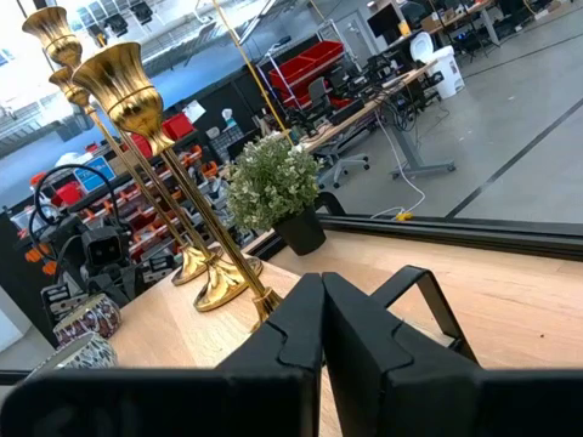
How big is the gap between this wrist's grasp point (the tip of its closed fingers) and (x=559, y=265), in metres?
0.348

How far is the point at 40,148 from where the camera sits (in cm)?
458.9

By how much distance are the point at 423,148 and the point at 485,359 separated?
3.861 meters

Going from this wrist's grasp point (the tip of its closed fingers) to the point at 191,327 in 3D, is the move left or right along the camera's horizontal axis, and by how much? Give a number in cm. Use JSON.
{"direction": "left", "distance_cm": 8.3}

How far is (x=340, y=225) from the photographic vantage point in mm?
723

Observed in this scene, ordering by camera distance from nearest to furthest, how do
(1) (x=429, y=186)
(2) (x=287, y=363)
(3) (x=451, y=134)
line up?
(2) (x=287, y=363), (1) (x=429, y=186), (3) (x=451, y=134)

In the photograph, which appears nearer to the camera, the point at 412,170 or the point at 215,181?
the point at 215,181

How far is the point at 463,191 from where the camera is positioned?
8.791 ft

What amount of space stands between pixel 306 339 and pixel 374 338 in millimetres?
12

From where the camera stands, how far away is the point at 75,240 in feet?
1.887

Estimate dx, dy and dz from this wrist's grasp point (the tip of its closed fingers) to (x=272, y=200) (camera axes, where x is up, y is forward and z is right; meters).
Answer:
(0.048, 0.525, -0.038)

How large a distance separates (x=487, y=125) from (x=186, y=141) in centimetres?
265.6

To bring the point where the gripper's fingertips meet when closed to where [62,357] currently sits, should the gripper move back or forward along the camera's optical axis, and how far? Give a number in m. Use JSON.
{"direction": "forward", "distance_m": 0.195}

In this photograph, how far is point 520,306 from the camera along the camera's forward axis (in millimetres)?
346

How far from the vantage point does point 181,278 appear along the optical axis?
1.380 feet

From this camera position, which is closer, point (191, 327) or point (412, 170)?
point (191, 327)

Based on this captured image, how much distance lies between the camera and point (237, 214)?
0.682 metres

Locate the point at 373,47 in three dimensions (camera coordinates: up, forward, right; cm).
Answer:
(227.4, 527.9, 109.2)

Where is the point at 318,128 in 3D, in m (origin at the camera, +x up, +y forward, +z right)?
(0.679, 2.970, 0.204)

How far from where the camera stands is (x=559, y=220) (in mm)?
1877

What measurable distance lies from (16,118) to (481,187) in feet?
15.351

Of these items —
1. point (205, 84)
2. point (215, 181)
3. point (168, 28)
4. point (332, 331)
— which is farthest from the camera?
point (205, 84)

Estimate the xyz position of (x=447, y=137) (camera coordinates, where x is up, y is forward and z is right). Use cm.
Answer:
(77.9, 383.7, 150.6)

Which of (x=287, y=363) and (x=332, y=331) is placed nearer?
(x=287, y=363)

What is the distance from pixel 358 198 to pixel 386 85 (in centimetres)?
101.9

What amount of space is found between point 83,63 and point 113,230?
0.455 metres

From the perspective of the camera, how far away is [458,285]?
0.416m
